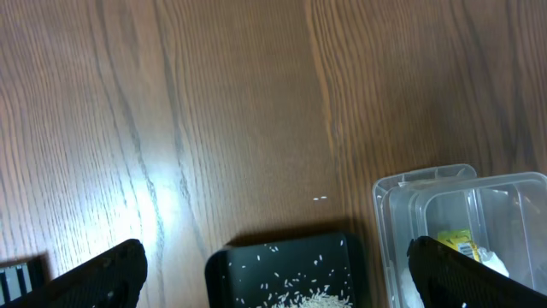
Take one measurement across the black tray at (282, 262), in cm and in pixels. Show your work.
Real size ≈ 20.9 cm
Edge pixels: (205, 269), (365, 269)
Size in pixels = 365 − 205 = 160 px
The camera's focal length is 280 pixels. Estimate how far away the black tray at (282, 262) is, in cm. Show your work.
Distance from the camera = focal length × real size / size in pixels = 280 × 20.9 / 160 = 36.6 cm
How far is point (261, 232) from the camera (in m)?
0.362
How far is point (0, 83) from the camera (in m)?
0.350
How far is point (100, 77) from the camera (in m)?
0.355
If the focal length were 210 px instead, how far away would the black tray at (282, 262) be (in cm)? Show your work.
Distance from the camera = focal length × real size / size in pixels = 210 × 20.9 / 160 = 27.4 cm
